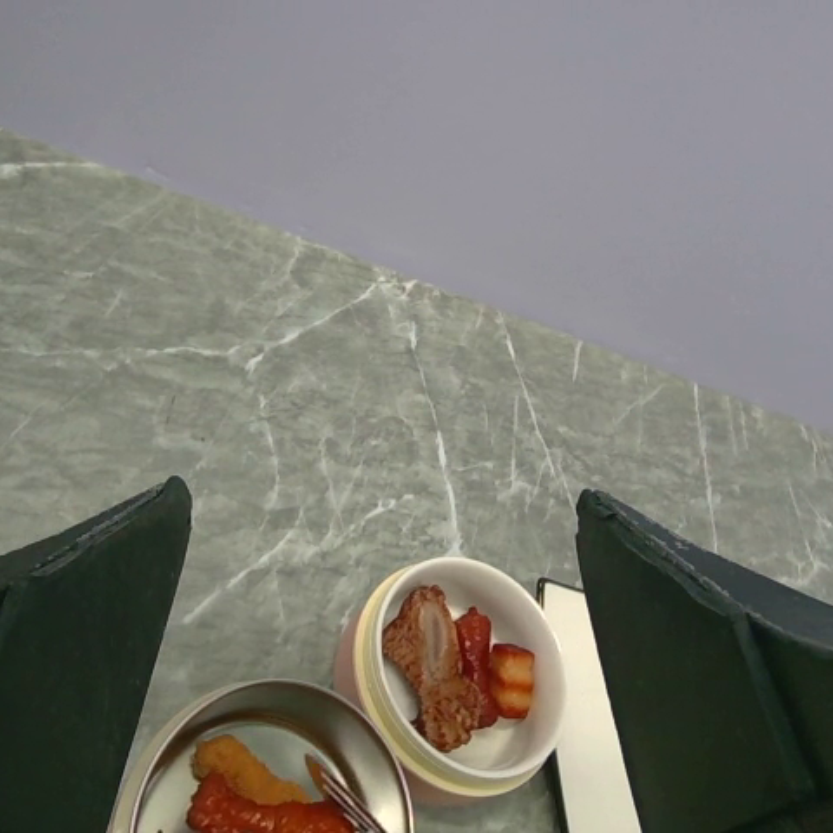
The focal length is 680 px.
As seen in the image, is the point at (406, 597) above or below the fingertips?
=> Below.
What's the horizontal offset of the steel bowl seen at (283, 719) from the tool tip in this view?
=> Left: 5 centimeters.
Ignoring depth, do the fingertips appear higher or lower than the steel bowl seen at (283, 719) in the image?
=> Higher.
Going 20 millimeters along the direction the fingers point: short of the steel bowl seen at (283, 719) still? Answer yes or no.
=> No.
